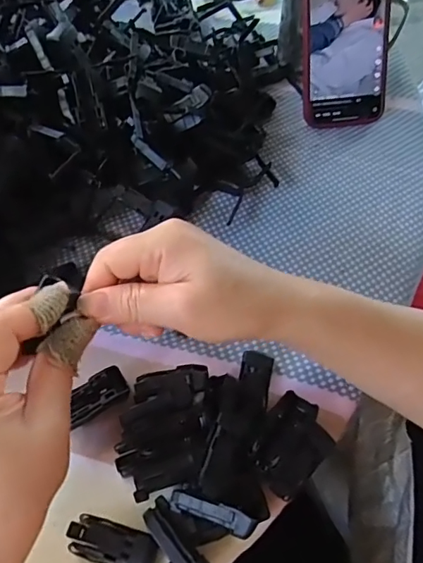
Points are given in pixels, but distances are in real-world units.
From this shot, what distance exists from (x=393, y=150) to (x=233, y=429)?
1.009 feet

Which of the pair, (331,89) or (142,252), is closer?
(142,252)

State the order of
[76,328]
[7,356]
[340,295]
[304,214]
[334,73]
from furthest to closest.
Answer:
[334,73], [304,214], [340,295], [76,328], [7,356]

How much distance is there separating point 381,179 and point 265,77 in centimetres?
16.0

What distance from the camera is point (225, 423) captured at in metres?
0.29

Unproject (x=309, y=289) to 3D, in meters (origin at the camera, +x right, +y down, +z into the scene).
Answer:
(0.051, 0.004, 0.269)

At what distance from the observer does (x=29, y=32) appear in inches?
13.71

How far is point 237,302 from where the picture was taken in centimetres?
24.7

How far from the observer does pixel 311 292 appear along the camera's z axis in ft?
0.88

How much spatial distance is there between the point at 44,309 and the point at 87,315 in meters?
0.03

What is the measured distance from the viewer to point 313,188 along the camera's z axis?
0.43 metres

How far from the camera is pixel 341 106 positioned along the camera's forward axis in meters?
0.47

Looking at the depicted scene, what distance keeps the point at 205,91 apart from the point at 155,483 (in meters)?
0.28

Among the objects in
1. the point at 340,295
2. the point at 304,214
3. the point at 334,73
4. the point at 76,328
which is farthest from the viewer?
the point at 334,73

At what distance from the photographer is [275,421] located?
0.963 ft

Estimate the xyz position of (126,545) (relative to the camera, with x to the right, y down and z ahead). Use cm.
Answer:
(-4.5, 13.9, 27.3)

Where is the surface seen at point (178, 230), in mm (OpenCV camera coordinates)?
(-17, -26, 253)

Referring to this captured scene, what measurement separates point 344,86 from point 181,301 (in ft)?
1.08

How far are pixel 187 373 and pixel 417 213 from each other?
24.4 cm

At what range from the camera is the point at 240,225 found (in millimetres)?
407

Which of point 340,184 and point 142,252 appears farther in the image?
point 340,184

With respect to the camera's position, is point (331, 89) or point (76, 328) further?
point (331, 89)

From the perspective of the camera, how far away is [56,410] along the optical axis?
0.23 metres
